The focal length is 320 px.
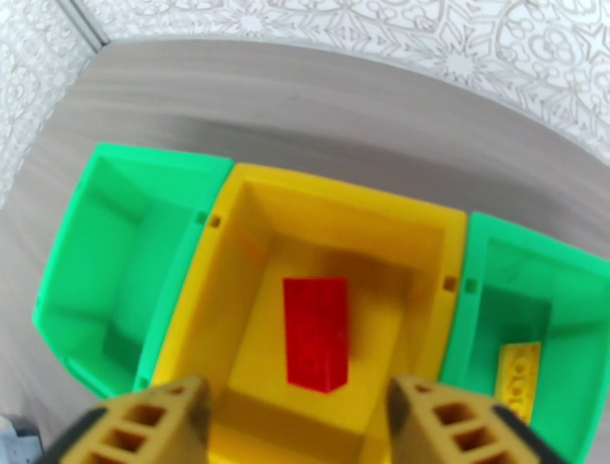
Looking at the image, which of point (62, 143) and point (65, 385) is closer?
point (65, 385)

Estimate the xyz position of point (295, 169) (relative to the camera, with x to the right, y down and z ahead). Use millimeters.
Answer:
(-6, -51, 245)

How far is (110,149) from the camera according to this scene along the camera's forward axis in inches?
7.27

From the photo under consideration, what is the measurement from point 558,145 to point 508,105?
0.225 feet

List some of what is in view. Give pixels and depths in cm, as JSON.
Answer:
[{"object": "yellow brick", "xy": [518, 373], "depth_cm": 15.7}]

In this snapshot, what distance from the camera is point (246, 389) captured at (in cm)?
19.3

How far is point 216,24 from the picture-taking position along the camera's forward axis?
0.337 m

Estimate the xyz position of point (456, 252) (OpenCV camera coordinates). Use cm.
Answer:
(6.8, 0.7, 13.0)

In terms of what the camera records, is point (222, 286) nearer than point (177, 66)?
Yes

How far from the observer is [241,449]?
159 mm

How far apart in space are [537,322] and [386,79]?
244mm

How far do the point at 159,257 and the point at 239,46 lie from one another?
24.8cm

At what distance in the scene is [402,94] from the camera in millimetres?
256

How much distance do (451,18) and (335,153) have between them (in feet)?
0.576

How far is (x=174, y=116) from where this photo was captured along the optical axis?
0.947 ft

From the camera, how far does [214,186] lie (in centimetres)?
15.9

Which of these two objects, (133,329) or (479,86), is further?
(479,86)

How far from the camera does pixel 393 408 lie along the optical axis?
0.272ft
